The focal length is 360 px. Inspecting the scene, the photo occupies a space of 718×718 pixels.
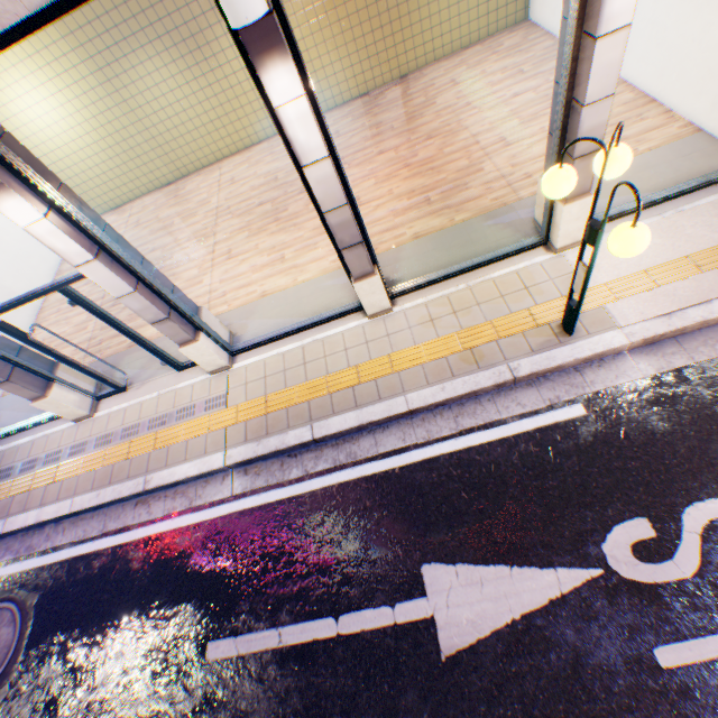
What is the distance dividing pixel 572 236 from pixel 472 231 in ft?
4.96

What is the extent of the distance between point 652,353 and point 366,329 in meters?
3.69

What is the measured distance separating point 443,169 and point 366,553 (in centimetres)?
684

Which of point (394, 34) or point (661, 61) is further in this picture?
point (394, 34)

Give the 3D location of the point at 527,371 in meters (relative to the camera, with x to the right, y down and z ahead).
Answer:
(2.11, 0.16, 4.49)

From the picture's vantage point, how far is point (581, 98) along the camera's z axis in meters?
3.64

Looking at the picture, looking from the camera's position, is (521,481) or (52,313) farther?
(52,313)

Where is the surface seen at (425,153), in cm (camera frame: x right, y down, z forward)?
(140, -433, 754)

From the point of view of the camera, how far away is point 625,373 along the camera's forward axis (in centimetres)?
432

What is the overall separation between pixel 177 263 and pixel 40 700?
299 inches

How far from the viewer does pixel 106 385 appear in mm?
6934

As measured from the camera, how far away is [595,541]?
3621mm

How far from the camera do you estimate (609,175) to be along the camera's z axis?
311 cm

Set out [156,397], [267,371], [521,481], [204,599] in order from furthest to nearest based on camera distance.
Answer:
[156,397] > [267,371] > [204,599] > [521,481]

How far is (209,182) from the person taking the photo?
32.9 feet

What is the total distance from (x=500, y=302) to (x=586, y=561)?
3231 millimetres

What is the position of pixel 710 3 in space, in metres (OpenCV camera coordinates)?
(4.75, -4.80, 4.85)

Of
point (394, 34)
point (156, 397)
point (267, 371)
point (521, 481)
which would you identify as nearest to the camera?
point (521, 481)

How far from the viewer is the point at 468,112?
7812 millimetres

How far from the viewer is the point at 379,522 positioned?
4.34 m

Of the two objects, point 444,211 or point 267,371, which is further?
point 444,211

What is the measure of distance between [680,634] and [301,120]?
5.68m

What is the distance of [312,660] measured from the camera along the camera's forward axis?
152 inches
